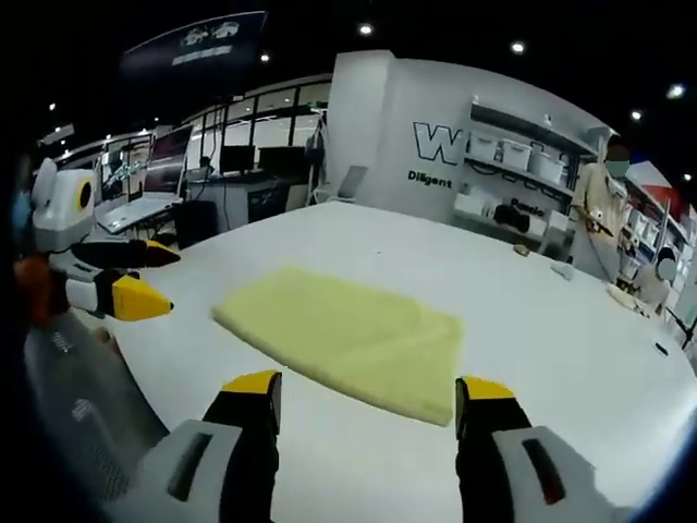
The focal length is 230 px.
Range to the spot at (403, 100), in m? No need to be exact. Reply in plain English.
Close to 2.15 metres.
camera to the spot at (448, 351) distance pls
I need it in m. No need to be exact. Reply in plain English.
Its depth is about 0.31 metres.
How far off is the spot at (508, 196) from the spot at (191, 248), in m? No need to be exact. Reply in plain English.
Just about 2.85 metres.
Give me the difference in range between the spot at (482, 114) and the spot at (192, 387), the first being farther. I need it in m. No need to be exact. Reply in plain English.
1.49 metres farther.
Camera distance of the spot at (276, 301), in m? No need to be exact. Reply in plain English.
I'd say 0.36 metres.
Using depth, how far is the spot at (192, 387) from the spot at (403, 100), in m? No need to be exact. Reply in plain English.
Around 3.02 metres, point to point.
